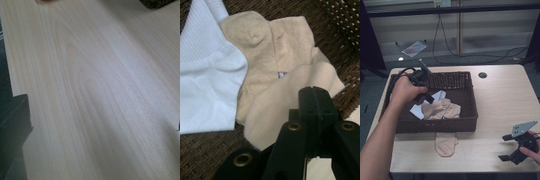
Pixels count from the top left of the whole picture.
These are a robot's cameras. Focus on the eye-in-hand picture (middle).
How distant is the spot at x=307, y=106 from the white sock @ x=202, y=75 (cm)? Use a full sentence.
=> A string stretched from the white sock @ x=202, y=75 to the spot at x=307, y=106 would measure 18.4 centimetres.
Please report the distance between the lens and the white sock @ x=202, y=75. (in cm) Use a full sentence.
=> The estimated depth of the white sock @ x=202, y=75 from the camera is 23.2 centimetres.
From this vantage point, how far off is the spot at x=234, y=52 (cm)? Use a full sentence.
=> The estimated depth of the spot at x=234, y=52 from the camera is 22.7 centimetres.
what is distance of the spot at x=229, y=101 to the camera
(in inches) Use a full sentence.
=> The depth of the spot at x=229, y=101 is 9.1 inches.
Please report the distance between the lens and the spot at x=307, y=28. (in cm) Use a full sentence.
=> The spot at x=307, y=28 sits 23.3 centimetres from the camera.
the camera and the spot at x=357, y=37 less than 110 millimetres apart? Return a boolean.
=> False
